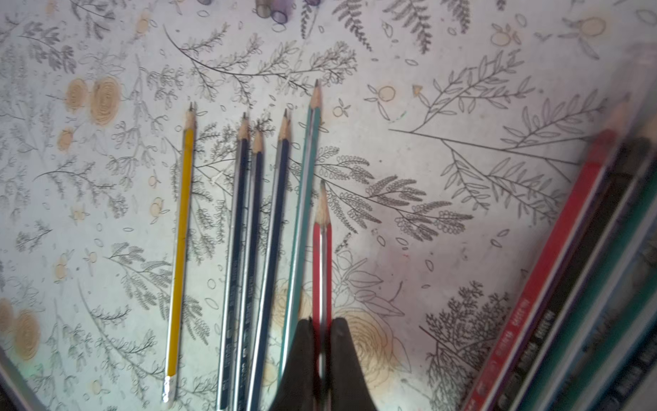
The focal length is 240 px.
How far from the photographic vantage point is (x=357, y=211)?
0.130 metres

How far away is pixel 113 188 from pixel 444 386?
0.252 metres

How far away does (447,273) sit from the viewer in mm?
117

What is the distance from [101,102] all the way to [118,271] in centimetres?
13.3

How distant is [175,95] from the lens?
172 millimetres

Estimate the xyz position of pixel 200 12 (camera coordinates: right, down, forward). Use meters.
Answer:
(-0.094, -0.132, 0.170)

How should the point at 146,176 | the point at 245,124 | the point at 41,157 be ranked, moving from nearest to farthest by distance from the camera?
the point at 245,124 < the point at 146,176 < the point at 41,157

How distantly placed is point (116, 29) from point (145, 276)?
195 mm

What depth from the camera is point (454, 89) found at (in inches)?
4.75

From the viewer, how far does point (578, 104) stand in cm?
10.7

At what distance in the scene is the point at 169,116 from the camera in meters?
0.172

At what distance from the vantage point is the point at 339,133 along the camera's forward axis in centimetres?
13.6

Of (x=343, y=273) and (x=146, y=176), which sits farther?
(x=146, y=176)

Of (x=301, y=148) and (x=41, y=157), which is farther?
(x=41, y=157)

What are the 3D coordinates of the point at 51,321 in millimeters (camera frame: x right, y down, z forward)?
(-234, 91, 197)

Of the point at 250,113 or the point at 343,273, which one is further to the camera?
the point at 250,113

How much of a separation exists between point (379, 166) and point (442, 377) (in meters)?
0.099

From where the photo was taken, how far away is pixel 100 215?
0.614 feet

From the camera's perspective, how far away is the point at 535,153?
110 millimetres

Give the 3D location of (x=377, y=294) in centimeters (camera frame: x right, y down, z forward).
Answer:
(2.5, 4.2, 12.5)

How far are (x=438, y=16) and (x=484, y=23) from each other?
0.022m

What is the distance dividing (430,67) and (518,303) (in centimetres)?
11.1

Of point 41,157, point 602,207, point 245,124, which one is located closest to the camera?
point 602,207
